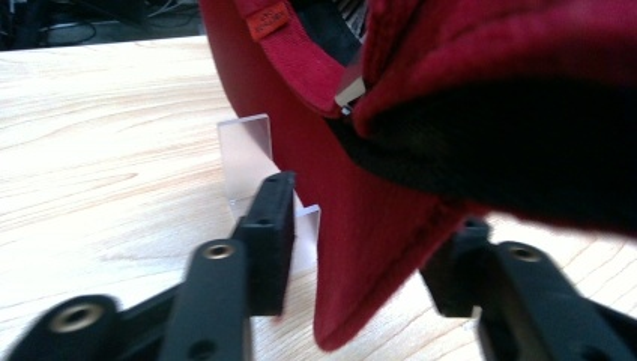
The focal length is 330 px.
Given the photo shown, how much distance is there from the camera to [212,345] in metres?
0.052

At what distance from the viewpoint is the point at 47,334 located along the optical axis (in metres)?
0.055

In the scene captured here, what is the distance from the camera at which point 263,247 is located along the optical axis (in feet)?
0.259

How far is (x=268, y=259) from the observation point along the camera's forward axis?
0.080m

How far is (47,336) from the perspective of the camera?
2.17 inches

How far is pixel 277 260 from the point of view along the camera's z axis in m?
0.080

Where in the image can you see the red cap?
(421, 97)

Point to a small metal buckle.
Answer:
(349, 89)
